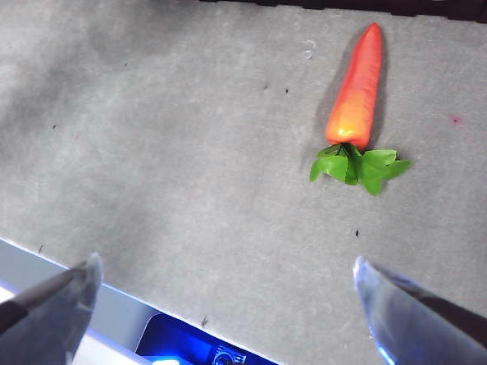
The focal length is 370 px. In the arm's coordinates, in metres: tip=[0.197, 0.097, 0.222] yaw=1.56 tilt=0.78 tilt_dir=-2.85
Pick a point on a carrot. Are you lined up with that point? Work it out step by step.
Carrot: at (357, 86)
Spot straight below the gripper: (296, 309)
Gap right in the image ≈ 0.070 m
Gap up in the image ≈ 0.192 m
Image right, in the arm's axes = (cos(yaw), sin(yaw)) = (cos(1.56), sin(1.56)) = (0.011, 1.000)
Image up, in the arm's axes = (-sin(yaw), cos(yaw)) = (-1.000, 0.011)
Move = gap right · image right + gap up · image up = 0.070 · (0.011, 1.000) + 0.192 · (-1.000, 0.011) = (-0.191, 0.072) m
New position = tip + move = (0.197, 0.097) + (-0.191, 0.072) = (0.006, 0.169) m
Length of the move = √((-0.191)² + 0.072²) = 0.204 m
Lined up (within 0.02 m)? 0.204 ≥ 0.02, so no
